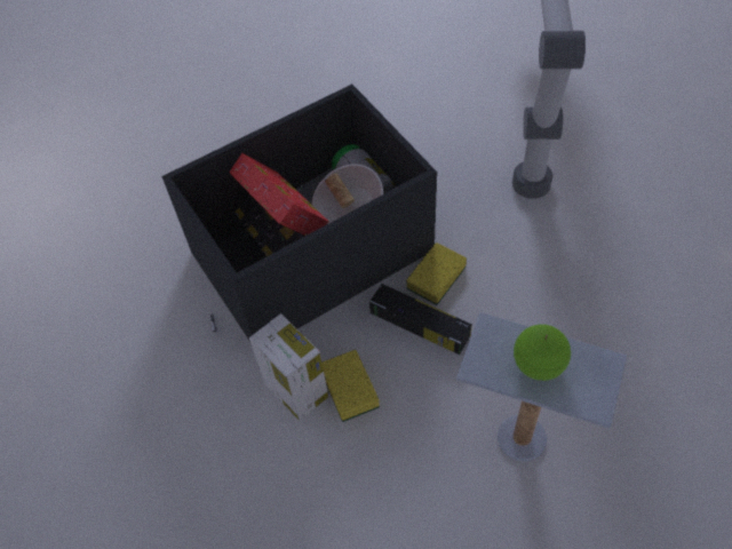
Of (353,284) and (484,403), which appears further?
(353,284)

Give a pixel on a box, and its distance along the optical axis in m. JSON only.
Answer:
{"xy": [289, 366], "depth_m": 1.188}

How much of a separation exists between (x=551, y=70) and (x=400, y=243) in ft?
1.253

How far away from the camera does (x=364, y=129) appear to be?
146.7 centimetres

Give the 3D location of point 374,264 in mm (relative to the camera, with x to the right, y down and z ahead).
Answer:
(15, -17, 1405)

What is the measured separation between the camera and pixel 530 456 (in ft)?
4.095

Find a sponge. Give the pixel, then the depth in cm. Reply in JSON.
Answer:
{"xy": [349, 386], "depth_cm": 130.8}

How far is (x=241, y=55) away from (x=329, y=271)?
2.411ft

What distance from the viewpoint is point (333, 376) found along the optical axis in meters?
1.319

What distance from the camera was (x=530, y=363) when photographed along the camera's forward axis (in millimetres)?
1017

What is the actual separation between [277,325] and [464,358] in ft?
1.017

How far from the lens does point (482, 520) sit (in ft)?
3.949

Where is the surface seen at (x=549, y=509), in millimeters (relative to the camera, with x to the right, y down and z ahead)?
(278, 356, 1208)

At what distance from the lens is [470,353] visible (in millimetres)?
1087

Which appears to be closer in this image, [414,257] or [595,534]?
[595,534]

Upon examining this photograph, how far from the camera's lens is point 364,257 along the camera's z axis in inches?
53.92

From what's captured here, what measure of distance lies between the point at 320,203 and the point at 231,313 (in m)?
0.256

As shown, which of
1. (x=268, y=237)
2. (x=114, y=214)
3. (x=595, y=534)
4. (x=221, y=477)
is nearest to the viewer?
(x=595, y=534)

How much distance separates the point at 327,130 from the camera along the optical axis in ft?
4.834
